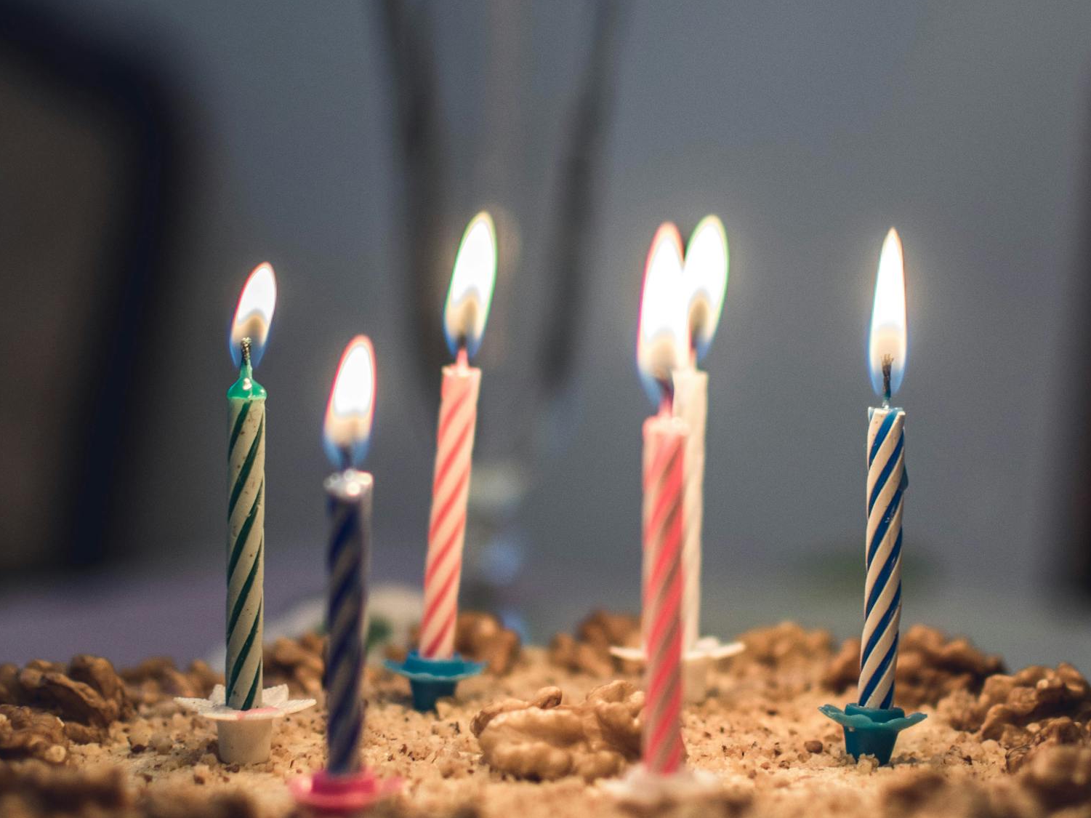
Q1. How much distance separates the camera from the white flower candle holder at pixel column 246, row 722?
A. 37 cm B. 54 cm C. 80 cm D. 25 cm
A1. A.

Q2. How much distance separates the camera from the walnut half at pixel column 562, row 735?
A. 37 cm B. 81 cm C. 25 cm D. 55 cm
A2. A.

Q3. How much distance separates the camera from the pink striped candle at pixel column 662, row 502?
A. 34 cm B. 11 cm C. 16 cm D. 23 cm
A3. A.

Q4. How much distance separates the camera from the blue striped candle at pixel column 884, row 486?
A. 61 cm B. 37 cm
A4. B.

